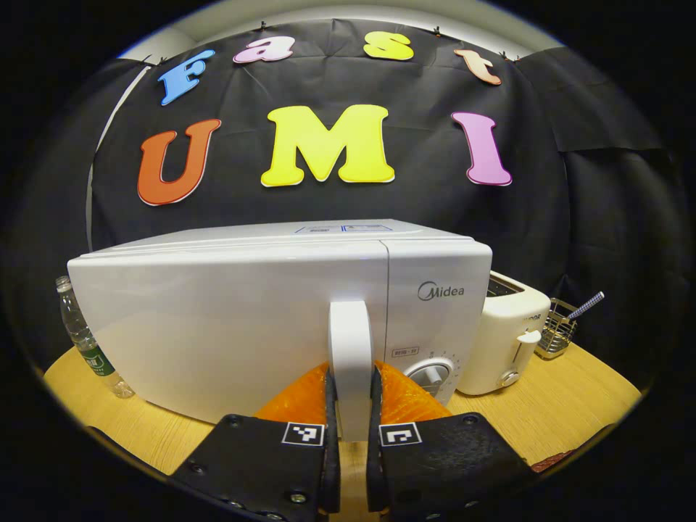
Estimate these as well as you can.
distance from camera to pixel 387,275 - 12.2 centimetres.
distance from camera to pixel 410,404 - 8.3 centimetres.
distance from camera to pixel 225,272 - 11.5 centimetres.
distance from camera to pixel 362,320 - 11.1 centimetres.
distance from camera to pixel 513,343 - 19.3 centimetres.
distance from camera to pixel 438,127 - 54.0 centimetres.
